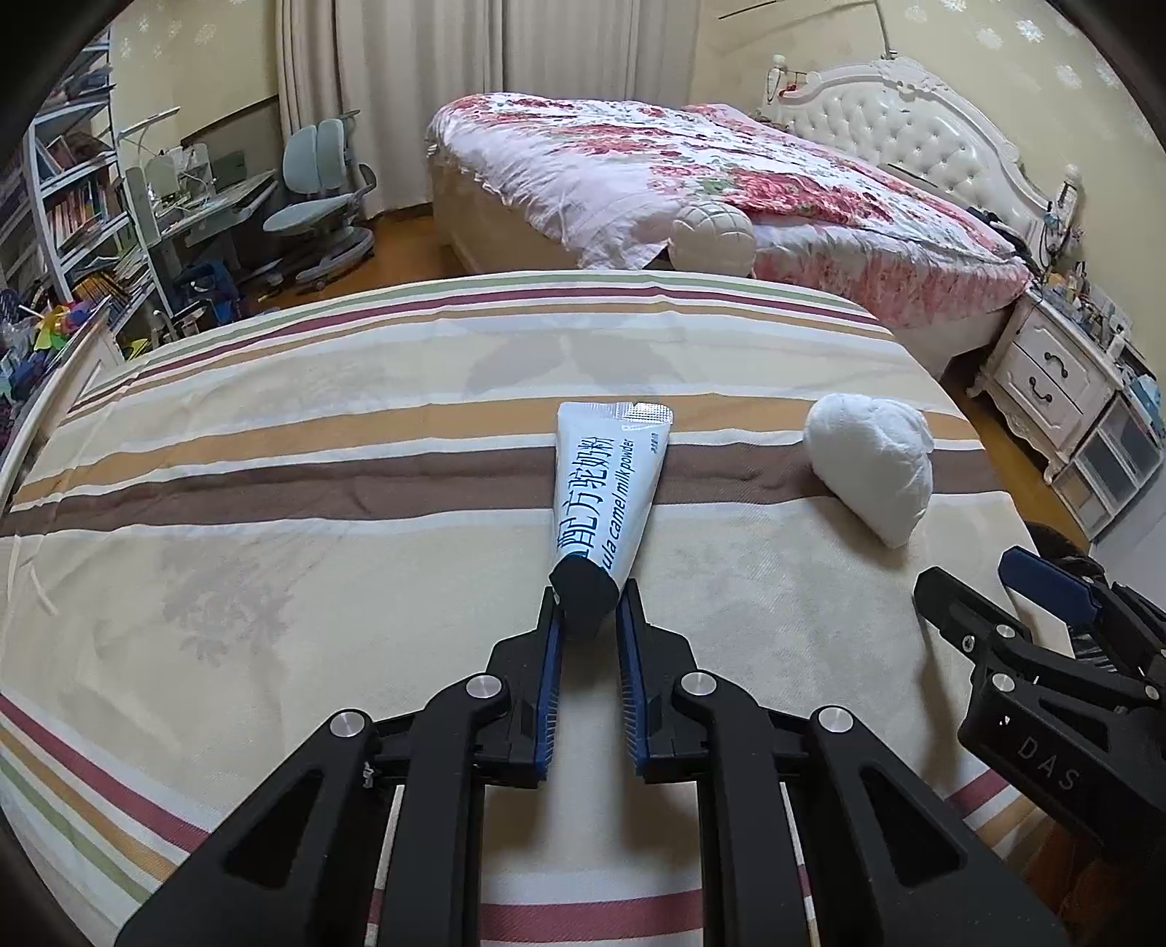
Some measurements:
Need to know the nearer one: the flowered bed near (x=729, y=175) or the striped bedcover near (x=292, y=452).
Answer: Closer: the striped bedcover
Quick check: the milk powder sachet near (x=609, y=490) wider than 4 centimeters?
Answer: no
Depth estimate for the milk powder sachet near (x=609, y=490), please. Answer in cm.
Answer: I'd estimate 12.9 centimeters.
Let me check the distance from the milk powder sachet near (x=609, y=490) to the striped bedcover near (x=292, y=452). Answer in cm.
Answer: Estimated: 14.4 centimeters.
